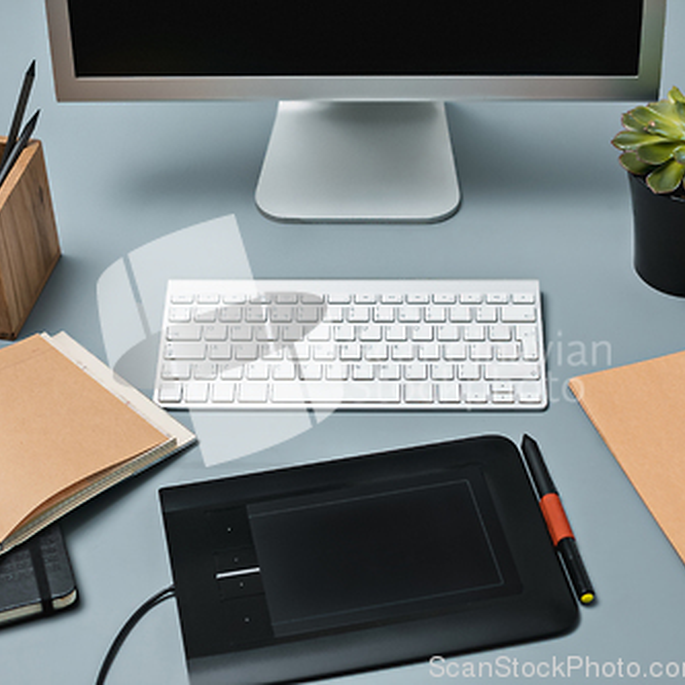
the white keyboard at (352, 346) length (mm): 287
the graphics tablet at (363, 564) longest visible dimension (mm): 245
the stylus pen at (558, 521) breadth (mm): 13
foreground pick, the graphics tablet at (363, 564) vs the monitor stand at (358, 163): graphics tablet
